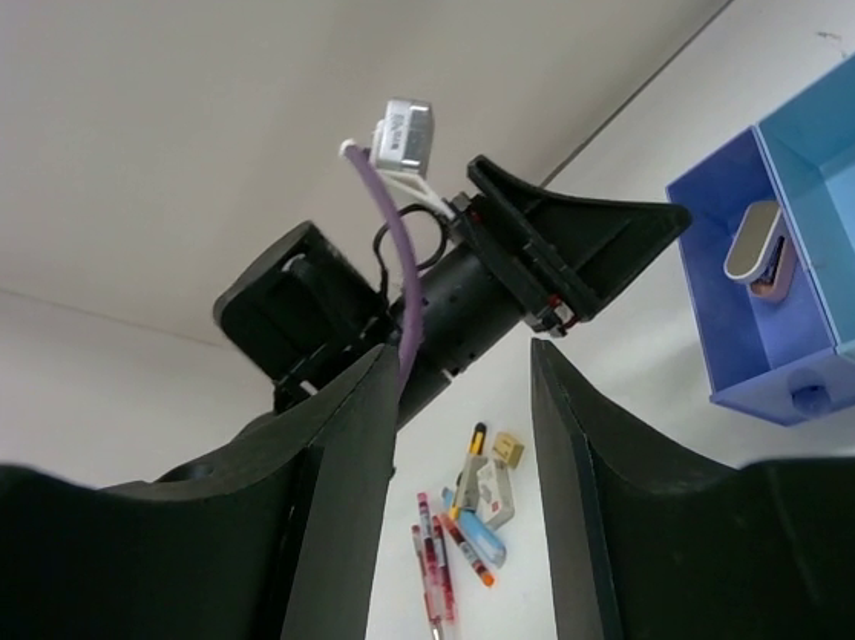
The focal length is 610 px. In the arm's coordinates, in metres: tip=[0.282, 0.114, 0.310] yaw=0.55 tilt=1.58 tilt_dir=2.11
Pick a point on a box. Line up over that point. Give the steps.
Box: pixel (826, 265)
Spot straight below the gripper: right of the image
Offset right in the image: about 0.008 m (measured parallel to the ground, though from here the point appears left of the landing spot)
Offset up in the image: about 0.136 m
Image right, in the arm's axes = (cos(yaw), sin(yaw)) = (cos(0.55), sin(0.55)) = (0.853, 0.523)
Image up, in the arm's axes = (-sin(yaw), cos(yaw)) = (-0.523, 0.853)
Move = offset right * image right + offset up * image up = 0.008 * (0.853, 0.523) + 0.136 * (-0.523, 0.853) = (-0.064, 0.120) m
New position = tip + move = (0.282, 0.114) + (-0.064, 0.120) = (0.218, 0.234) m
Distance to move = sqrt((-0.064)^2 + 0.120^2) = 0.136 m
Lined up already (within 0.02 m)? 0.136 >= 0.02, so no
